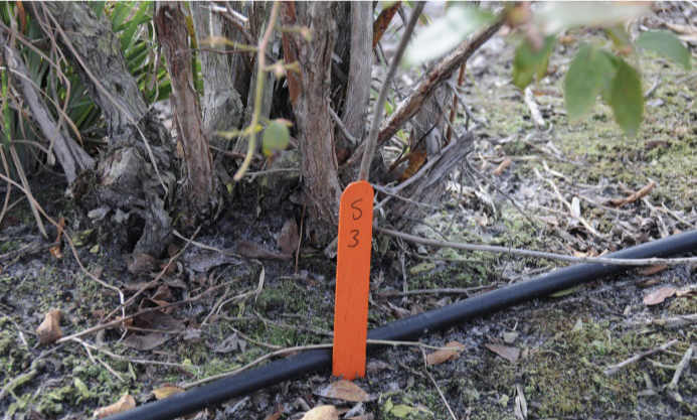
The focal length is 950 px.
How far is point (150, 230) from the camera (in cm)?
70.8
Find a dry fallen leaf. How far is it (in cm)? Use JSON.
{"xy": [343, 392], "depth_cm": 63.9}
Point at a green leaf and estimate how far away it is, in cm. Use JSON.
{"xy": [446, 33], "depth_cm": 39.9}
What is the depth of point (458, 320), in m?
0.69
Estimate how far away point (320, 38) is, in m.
0.59
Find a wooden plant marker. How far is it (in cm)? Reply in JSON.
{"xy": [352, 281], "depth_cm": 61.5}
